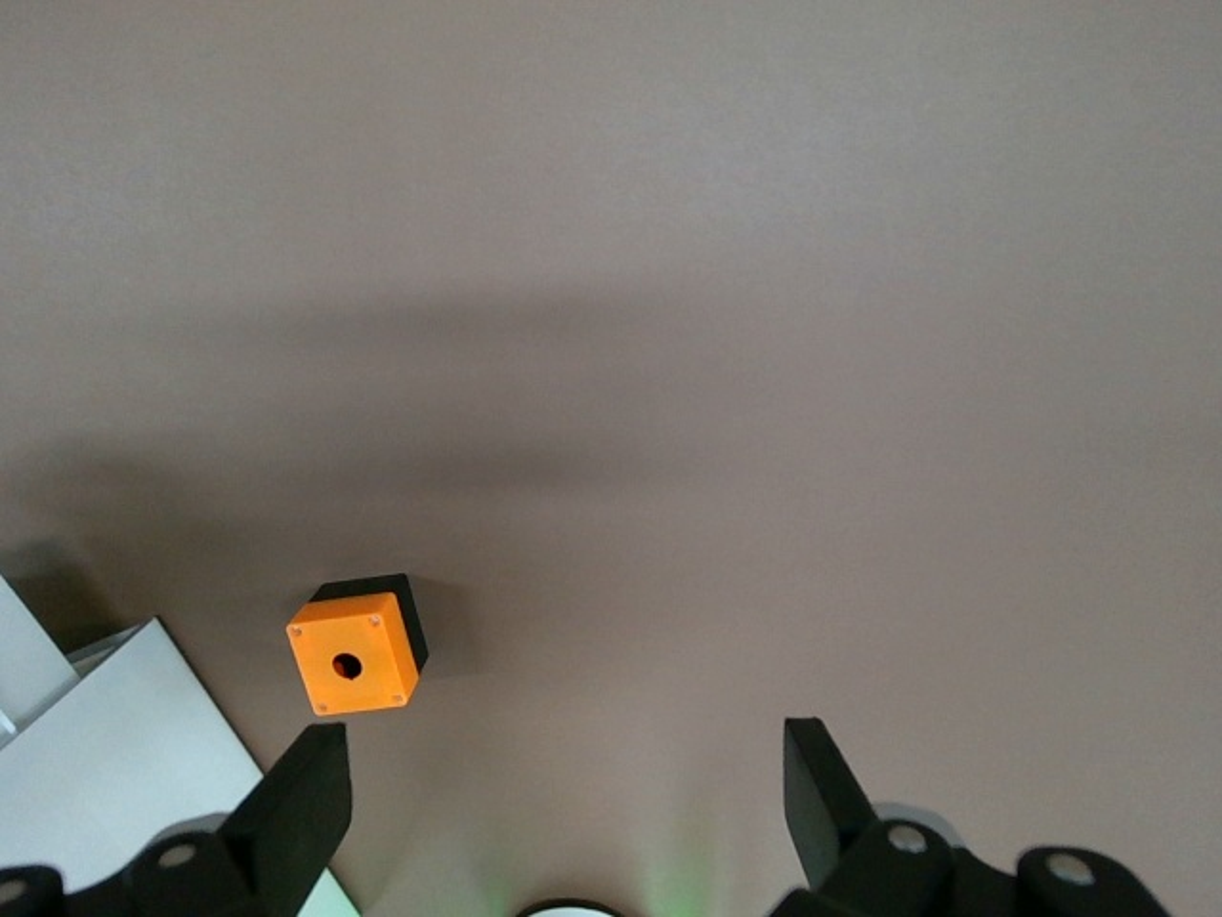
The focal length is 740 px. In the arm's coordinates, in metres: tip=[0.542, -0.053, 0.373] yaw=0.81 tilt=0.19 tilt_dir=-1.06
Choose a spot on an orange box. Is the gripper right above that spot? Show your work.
Orange box: pixel (358, 644)
Going straight down, the gripper lands at: (624, 387)
Offset right in the image ≈ -0.189 m
Offset up in the image ≈ -0.173 m
Image right, in the arm's axes = (cos(yaw), sin(yaw)) = (cos(0.81), sin(0.81)) = (0.689, 0.724)
Image up, in the arm's axes = (-sin(yaw), cos(yaw)) = (-0.724, 0.689)
Move = offset right * image right + offset up * image up = -0.189 * (0.689, 0.724) + (-0.173) * (-0.724, 0.689) = (-0.005, -0.256) m
Target = tip + move = (0.542, -0.053) + (-0.005, -0.256) = (0.537, -0.309) m
Distance to move = sqrt((-0.005)^2 + (-0.256)^2) = 0.256 m
Lined up (within 0.02 m)? 0.256 >= 0.02, so no
